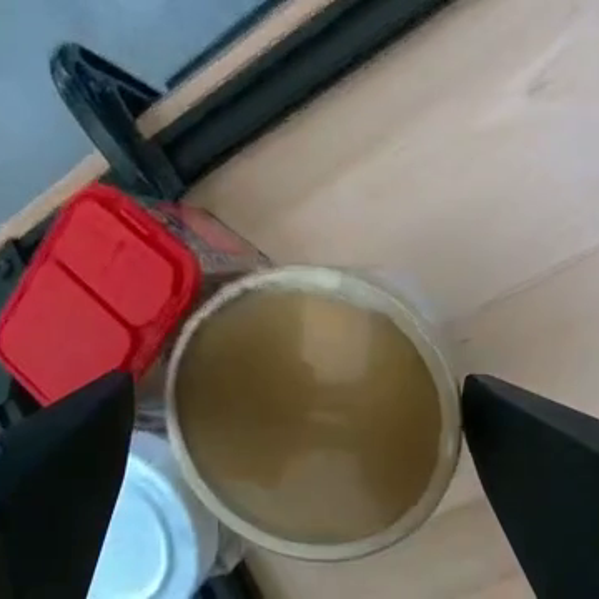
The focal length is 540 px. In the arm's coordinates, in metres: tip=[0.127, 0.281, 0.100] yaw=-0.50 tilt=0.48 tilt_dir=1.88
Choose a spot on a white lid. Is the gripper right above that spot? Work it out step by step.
White lid: at (158, 548)
Spot straight below the gripper: (286, 398)
Offset right in the picture: about -0.030 m
Offset up in the picture: about -0.036 m
Picture right, in the arm's axes = (cos(yaw), sin(yaw)) = (cos(-0.50), sin(-0.50)) = (0.878, -0.479)
Picture up, in the arm's axes = (-sin(yaw), cos(yaw)) = (0.479, 0.878)
Move = offset right * picture right + offset up * picture up = -0.030 * (0.878, -0.479) + (-0.036) * (0.479, 0.878) = (-0.044, -0.017) m
New position = tip + move = (0.127, 0.281) + (-0.044, -0.017) = (0.083, 0.264) m
Distance to move = sqrt((-0.044)^2 + (-0.017)^2) = 0.047 m
Lined up (within 0.02 m)? 0.047 >= 0.02, so no
